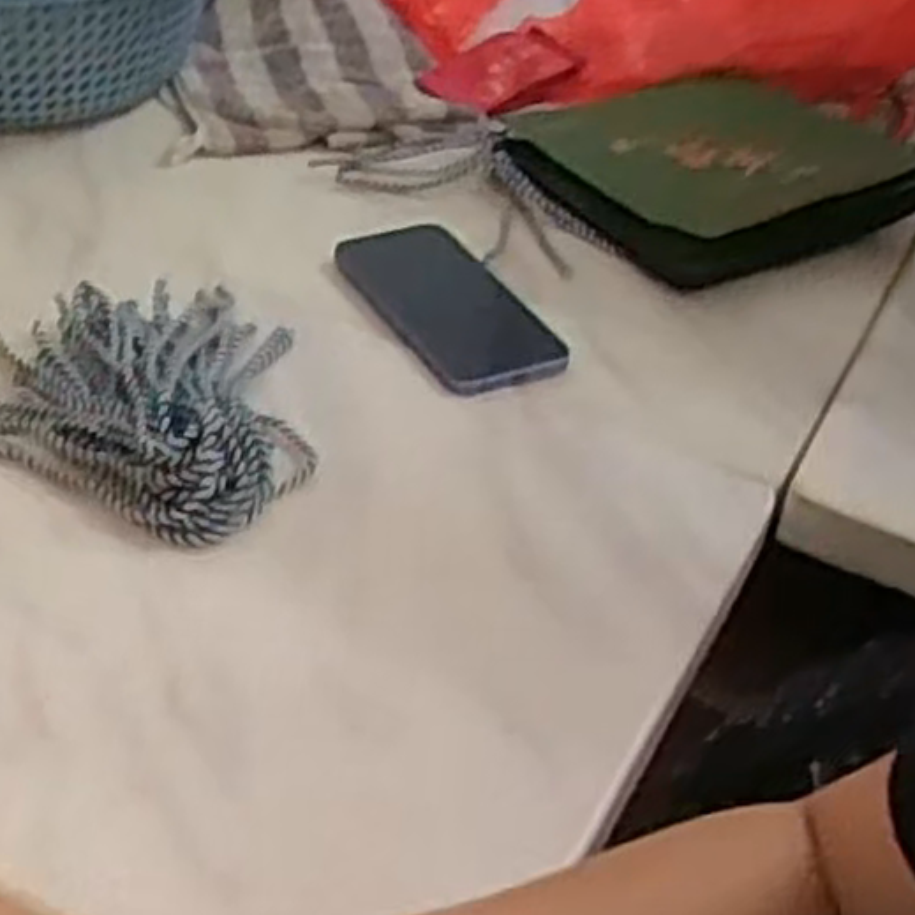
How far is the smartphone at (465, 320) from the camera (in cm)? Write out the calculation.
Opposite edges: (372, 234), (523, 384)
Real size across the view ~ 11.5 cm
Size in pixels = sqrt((523 - 372)**2 + (384 - 234)**2) = 213 px
Focal length ~ 1370 px
Depth = focal length * real size / size in pixels = 1370 * 11.5 / 213 = 74.0 cm
